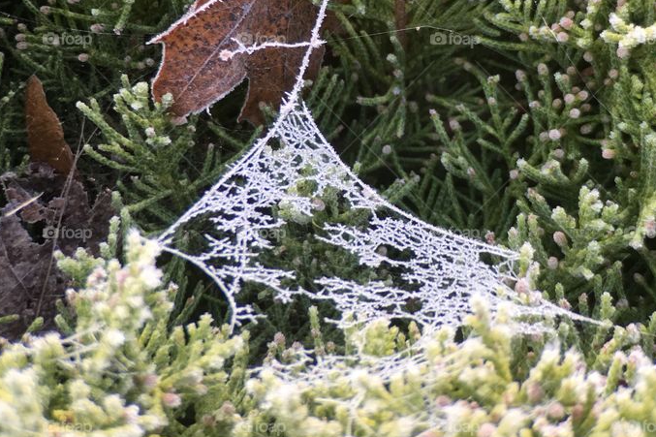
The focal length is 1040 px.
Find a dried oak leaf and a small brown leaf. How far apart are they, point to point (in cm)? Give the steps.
Dried oak leaf: pixel (248, 11), depth ≈ 26.6 cm
Small brown leaf: pixel (46, 131), depth ≈ 27.0 cm
Difference in the image plane ≈ 6.1 cm
Depth difference = 27.0 − 26.6 = 0.4 cm
Distance = √(difference in the image plane² + depth difference²) = √(6.1² + 0.4²) = 6.1 cm
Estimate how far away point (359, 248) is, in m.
0.256
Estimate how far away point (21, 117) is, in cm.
27.5
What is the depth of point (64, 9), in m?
0.273
